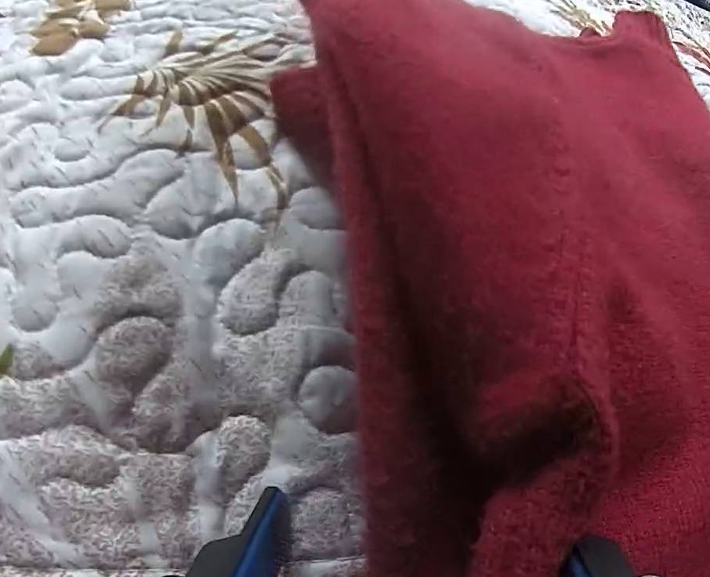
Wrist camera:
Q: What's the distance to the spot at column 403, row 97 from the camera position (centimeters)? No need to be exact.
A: It's roughly 11 centimeters from the lens.
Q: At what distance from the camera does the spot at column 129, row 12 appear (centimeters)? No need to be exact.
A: Depth: 20 centimeters.
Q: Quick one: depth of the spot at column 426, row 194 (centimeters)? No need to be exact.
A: Around 10 centimeters.
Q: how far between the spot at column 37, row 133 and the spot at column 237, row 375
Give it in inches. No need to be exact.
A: Best guess: 5 inches.
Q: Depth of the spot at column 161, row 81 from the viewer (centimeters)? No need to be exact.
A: Roughly 18 centimeters.
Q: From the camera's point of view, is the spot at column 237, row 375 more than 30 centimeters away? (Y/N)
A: N
